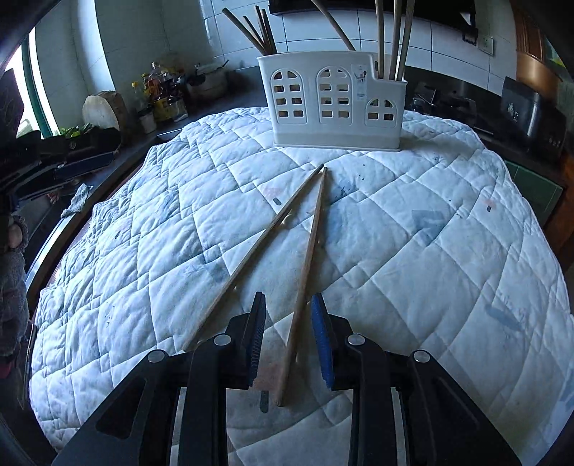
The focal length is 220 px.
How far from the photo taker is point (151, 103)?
64.4 centimetres

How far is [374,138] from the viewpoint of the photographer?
10.39 inches

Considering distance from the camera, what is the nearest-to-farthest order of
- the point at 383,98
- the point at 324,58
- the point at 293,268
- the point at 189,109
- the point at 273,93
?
1. the point at 293,268
2. the point at 324,58
3. the point at 383,98
4. the point at 273,93
5. the point at 189,109

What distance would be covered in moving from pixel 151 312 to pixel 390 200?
249mm

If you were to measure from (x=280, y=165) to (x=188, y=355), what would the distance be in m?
0.248

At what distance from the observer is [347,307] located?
0.468 ft

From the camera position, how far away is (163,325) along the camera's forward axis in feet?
0.487

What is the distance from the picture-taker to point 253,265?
0.576 feet

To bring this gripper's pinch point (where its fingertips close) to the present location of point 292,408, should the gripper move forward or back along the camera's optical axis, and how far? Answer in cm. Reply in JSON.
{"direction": "back", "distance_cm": 2.5}

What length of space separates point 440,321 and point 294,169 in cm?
22.5

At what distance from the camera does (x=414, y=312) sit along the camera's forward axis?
13.1cm

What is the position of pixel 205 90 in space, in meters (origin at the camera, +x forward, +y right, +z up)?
(0.756, -0.355, 0.682)

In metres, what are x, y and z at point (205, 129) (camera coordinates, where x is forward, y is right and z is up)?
(0.446, -0.189, 0.270)

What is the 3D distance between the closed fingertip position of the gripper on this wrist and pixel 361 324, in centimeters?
5.1

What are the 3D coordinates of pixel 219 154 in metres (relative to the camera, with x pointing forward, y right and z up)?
(0.326, -0.108, 0.145)

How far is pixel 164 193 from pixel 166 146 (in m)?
0.198

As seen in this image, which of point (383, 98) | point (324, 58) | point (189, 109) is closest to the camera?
point (324, 58)

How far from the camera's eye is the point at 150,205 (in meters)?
0.267

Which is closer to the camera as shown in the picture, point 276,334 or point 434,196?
point 276,334

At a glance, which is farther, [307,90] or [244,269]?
[307,90]

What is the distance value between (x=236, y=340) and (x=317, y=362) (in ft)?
0.222

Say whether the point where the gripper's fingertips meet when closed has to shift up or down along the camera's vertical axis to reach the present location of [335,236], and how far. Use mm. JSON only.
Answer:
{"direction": "up", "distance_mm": 43}

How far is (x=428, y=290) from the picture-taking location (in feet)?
0.455

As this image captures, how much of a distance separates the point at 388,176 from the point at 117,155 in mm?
874

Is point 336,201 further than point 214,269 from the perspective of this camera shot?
Yes

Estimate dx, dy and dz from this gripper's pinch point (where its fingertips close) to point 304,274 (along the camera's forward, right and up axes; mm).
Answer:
(31, 13, 15)

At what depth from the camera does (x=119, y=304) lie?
6.46 inches
